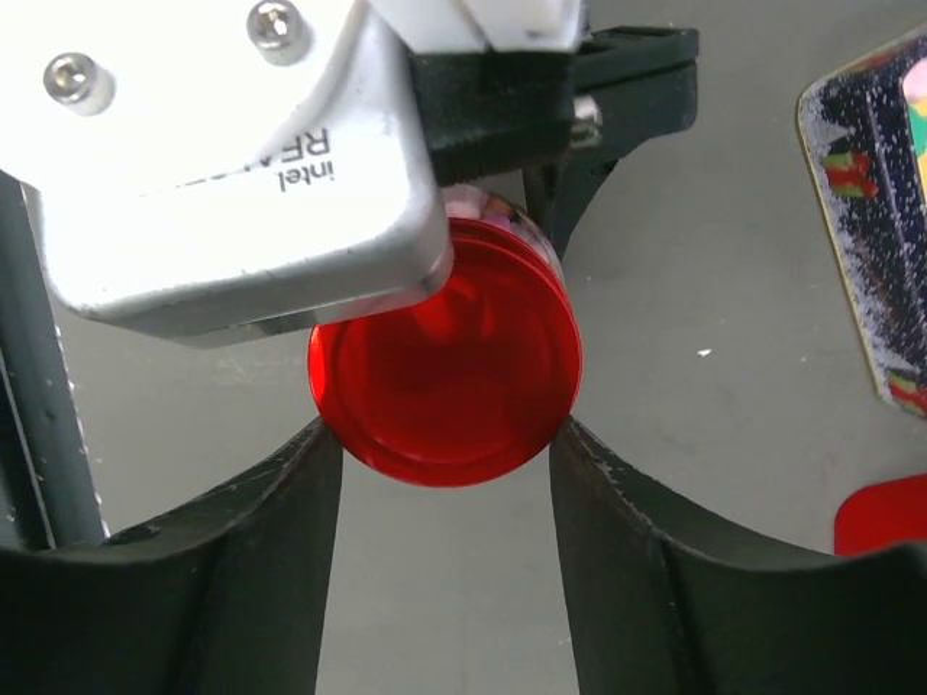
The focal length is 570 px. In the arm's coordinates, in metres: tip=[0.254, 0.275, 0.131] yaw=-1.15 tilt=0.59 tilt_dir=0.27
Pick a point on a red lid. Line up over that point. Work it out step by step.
Red lid: at (445, 362)
Spot straight below the gripper: (449, 429)
Gap right in the picture ≈ -0.002 m
Gap up in the picture ≈ 0.022 m
Picture right, in the arm's axes = (cos(yaw), sin(yaw)) = (cos(-1.15), sin(-1.15)) = (0.408, -0.913)
Picture up, in the arm's axes = (-sin(yaw), cos(yaw)) = (0.913, 0.408)
Move = gap right × picture right + gap up × picture up = -0.002 × (0.408, -0.913) + 0.022 × (0.913, 0.408) = (0.019, 0.011) m
New position = tip + move = (0.254, 0.275) + (0.019, 0.011) = (0.273, 0.286) m
Distance to move = √(0.019² + 0.011²) = 0.022 m
Lined up before the move (within 0.02 m)? 0.022 ≥ 0.02, so no
